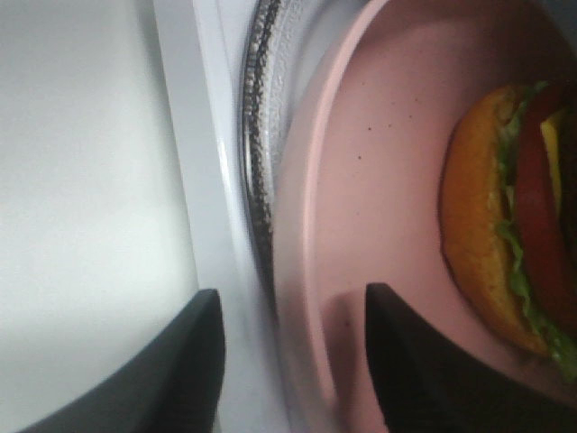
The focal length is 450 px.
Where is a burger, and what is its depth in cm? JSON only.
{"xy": [508, 211], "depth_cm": 15.1}
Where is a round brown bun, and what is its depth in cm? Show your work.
Pixel: (478, 254)
Opposite edges: (477, 102), (498, 334)
Span in pixels = √((498 - 477)² + (334 - 102)²) = 233 px
True span ≈ 8.8 cm
Depth = focal length · true span / span in pixels = 450 · 8.8 / 233 = 17.0 cm
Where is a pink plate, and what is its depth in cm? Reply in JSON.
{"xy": [391, 89], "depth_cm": 17.0}
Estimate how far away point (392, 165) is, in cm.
16.5
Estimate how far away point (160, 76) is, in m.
0.170
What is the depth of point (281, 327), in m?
0.111
